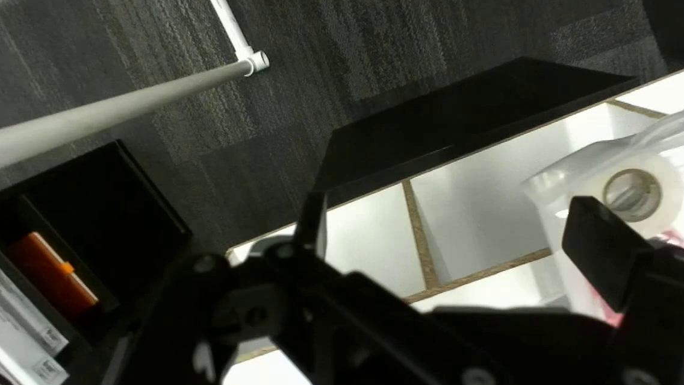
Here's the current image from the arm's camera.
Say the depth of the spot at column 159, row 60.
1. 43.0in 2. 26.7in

1. 43.0in

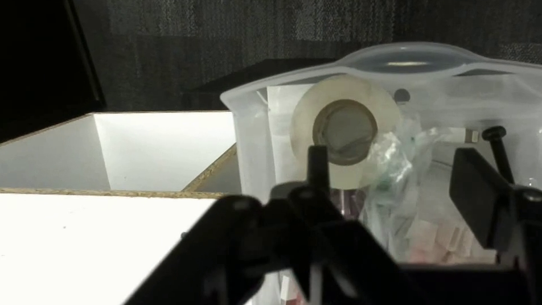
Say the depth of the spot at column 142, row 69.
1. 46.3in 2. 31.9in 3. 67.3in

1. 46.3in

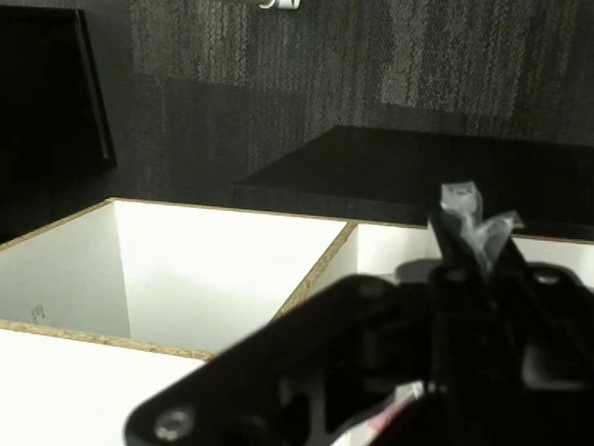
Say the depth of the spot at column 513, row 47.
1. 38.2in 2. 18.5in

1. 38.2in

